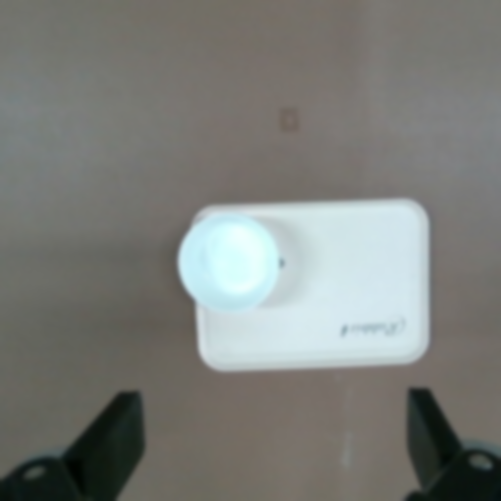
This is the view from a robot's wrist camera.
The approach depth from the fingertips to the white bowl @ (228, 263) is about 407 millimetres.
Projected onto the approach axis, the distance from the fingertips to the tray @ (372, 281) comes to 426 millimetres.
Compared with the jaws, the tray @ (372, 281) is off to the right.
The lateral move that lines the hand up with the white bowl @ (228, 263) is 88 millimetres left.
